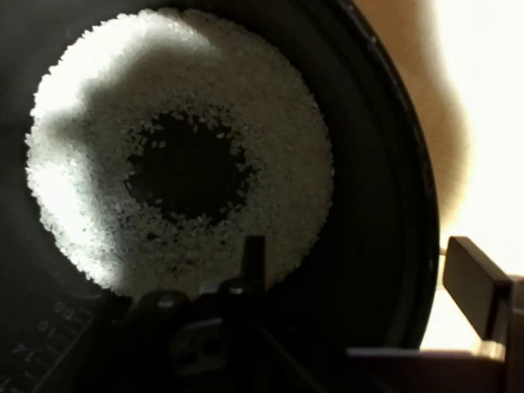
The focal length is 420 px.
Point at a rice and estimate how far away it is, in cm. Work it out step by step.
Pixel: (166, 65)
Edge pixels: (27, 160), (330, 144)
Apparent span = sqrt((330 - 27)^2 + (160 - 144)^2) = 303 px
Real span ≈ 19.4 cm
Depth = focal length * real span / apparent span = 420 * 19.4 / 303 = 26.9 cm
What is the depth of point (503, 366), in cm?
8.6
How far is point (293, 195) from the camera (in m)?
0.280
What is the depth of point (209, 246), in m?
0.290
